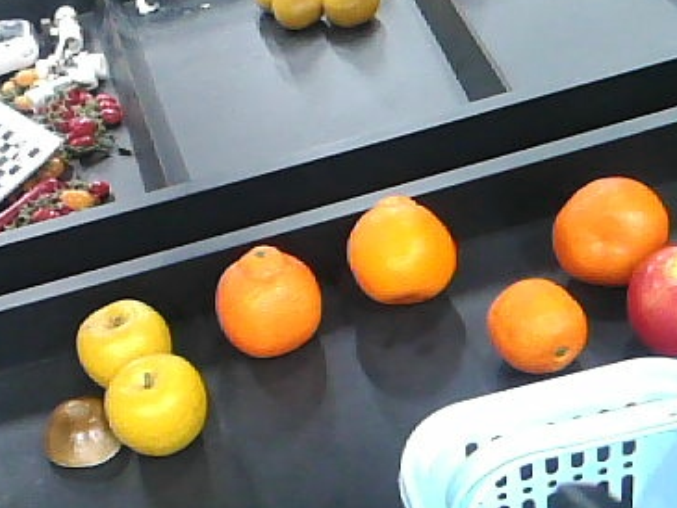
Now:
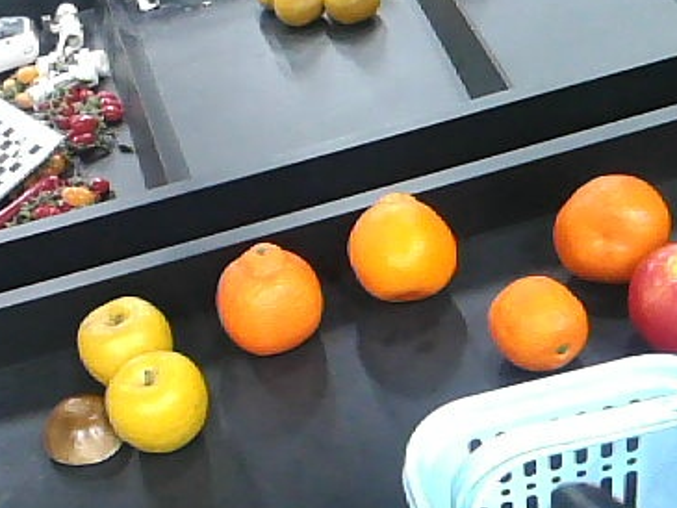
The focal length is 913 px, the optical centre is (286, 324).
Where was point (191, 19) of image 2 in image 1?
[190, 22]
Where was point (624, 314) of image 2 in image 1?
[623, 316]
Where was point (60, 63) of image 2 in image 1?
[59, 66]
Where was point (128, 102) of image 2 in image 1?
[127, 105]
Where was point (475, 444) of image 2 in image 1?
[472, 447]
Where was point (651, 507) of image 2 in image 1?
out of view
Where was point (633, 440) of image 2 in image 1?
[629, 444]
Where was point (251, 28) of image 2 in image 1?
[250, 31]
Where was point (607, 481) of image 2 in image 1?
[604, 484]
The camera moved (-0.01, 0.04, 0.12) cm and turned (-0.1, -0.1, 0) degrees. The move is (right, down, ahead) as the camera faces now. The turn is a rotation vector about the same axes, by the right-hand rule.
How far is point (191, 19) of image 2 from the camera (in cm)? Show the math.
Same point in image 1: (190, 22)
Lens distortion: small
Without the rotation = (190, 22) rotated by (0.1, 0.1, 0) degrees = (192, 20)
Parallax in x = 192 - 191 = 1 px, too small to triangulate
Estimated depth ≈ 134.4 cm
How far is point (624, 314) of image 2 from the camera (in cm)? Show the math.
Same point in image 1: (623, 316)
Lens distortion: small
Without the rotation = (623, 316) rotated by (0.1, 0.1, 0) degrees = (625, 314)
Parallax in x = 625 - 624 = 1 px, too small to triangulate
Estimated depth ≈ 75.6 cm
